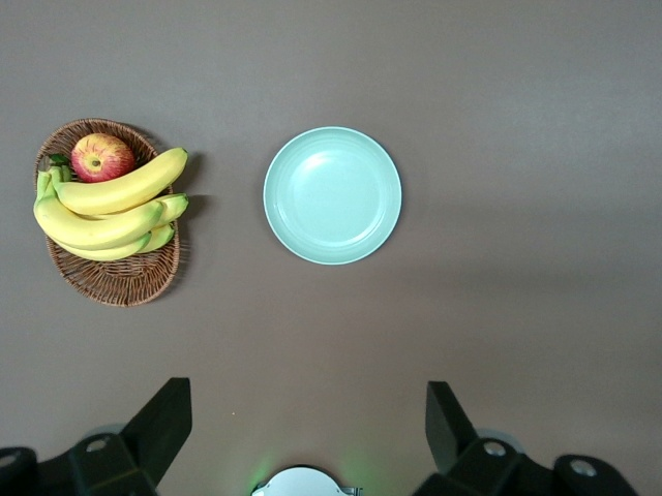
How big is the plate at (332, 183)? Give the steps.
Real size ≈ 19.7 cm
Edges: (332, 127), (332, 264)
Size in the image = 264 − 127 = 137 px
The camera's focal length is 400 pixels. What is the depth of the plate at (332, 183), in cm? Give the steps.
Distance from the camera = focal length × real size ÷ size in the image = 400 × 19.7 ÷ 137 = 57.5 cm
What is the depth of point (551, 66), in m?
0.55
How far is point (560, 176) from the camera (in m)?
0.58
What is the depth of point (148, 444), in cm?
11.7
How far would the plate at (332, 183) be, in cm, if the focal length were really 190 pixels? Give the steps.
Distance from the camera = focal length × real size ÷ size in the image = 190 × 19.7 ÷ 137 = 27.3 cm
